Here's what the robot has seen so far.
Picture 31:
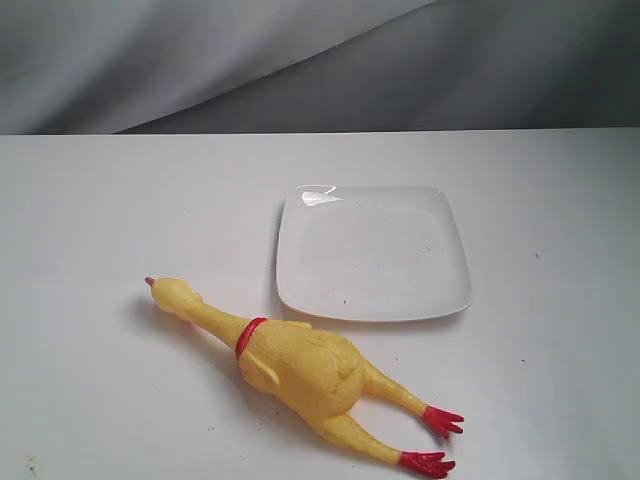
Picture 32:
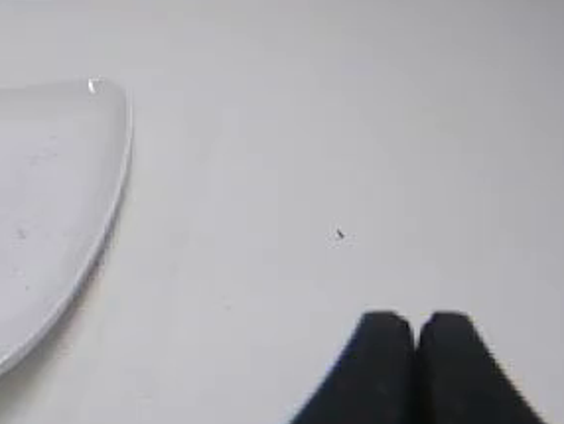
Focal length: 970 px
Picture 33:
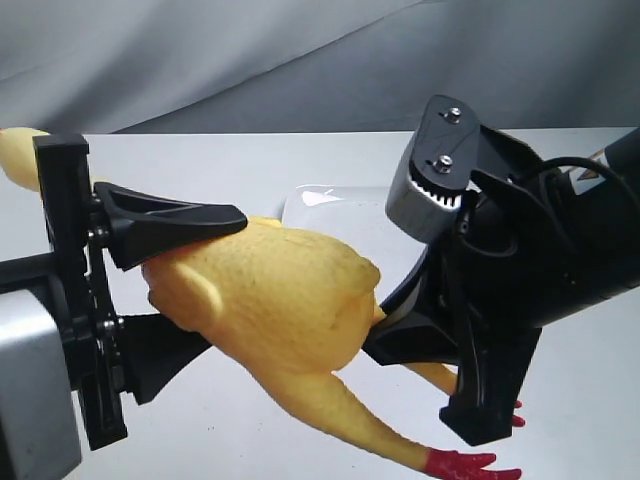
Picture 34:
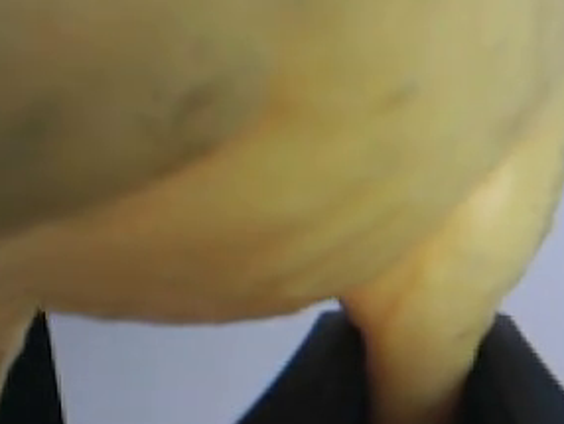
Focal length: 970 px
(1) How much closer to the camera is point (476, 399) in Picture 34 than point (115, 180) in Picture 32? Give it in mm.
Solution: 379 millimetres
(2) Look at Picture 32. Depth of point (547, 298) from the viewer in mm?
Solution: 388 millimetres
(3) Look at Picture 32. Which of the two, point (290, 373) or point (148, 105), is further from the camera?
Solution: point (148, 105)
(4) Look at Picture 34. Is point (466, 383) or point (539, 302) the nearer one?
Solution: point (466, 383)
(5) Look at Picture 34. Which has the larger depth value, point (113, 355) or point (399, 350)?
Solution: point (113, 355)
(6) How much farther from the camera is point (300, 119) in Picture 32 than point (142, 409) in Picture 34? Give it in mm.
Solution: 222 millimetres
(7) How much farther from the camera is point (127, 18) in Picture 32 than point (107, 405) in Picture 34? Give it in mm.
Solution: 338 millimetres
